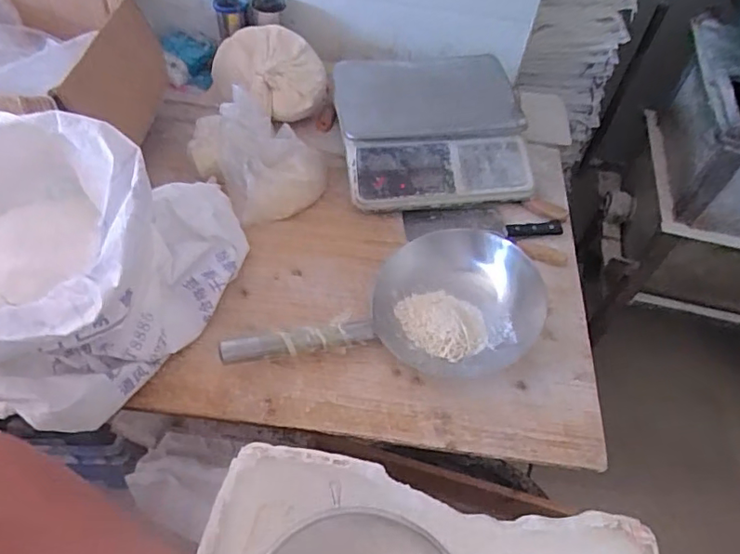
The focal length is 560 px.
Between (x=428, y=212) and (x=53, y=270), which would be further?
(x=428, y=212)

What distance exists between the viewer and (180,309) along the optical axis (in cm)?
78.8

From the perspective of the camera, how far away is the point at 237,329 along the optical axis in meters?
0.805

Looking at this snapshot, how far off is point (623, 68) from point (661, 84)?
0.412 feet

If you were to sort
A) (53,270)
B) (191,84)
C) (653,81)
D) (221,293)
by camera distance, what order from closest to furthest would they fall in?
(53,270)
(221,293)
(191,84)
(653,81)

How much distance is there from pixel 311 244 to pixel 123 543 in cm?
58.1

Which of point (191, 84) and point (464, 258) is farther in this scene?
point (191, 84)

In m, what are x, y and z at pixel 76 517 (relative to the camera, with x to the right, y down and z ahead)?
(-0.202, 0.165, 0.383)

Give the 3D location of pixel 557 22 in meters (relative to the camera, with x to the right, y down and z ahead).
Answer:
(0.428, -0.580, 1.271)

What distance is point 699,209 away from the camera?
120.8 centimetres

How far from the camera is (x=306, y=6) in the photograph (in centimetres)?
113.7

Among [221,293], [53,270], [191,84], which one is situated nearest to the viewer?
[53,270]

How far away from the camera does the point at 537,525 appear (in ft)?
2.269

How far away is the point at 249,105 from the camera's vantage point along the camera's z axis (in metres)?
0.932

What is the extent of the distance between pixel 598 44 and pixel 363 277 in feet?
2.898

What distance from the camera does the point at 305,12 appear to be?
1.150 metres

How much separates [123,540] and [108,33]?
0.866 m

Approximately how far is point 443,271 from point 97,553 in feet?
1.835

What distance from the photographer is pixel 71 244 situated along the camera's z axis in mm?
727

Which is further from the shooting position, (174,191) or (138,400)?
(174,191)

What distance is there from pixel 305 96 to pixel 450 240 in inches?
17.49

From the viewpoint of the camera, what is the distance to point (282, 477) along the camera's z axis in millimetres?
677

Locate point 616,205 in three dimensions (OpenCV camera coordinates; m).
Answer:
(0.657, -0.189, 1.482)
